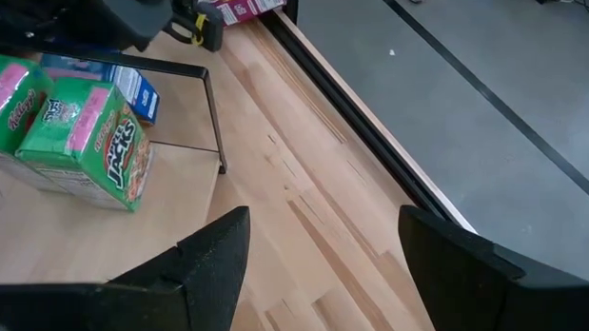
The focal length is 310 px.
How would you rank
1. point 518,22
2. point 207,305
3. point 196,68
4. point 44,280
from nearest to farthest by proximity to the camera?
point 207,305 → point 196,68 → point 44,280 → point 518,22

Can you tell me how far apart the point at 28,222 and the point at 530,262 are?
1.302 ft

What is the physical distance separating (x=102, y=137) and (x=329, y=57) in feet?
4.981

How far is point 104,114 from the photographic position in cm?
23.5

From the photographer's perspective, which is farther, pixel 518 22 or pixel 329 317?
pixel 518 22

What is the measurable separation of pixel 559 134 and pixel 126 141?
1977 mm

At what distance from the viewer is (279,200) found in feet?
1.283

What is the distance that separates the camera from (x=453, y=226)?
86mm

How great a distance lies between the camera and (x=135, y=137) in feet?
0.971

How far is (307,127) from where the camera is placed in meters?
0.439

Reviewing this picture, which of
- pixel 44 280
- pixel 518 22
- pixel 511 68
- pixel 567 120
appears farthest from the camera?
pixel 518 22

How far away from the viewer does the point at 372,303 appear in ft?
1.148

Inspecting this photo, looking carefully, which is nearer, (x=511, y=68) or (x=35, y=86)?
(x=35, y=86)

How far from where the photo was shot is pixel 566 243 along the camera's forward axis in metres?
1.307

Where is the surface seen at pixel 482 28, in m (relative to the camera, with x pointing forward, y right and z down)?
(1.838, 1.137, -0.830)

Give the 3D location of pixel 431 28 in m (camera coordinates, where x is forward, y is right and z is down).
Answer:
(1.788, 0.800, -0.803)

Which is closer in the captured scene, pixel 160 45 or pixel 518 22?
pixel 160 45

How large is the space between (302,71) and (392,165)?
20.0 cm

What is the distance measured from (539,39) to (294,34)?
2.078m

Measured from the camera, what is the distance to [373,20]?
1767 millimetres

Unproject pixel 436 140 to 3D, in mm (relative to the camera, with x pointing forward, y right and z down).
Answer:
(1467, 676, -120)

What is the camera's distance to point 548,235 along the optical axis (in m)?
1.315

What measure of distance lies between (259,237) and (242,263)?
281 millimetres
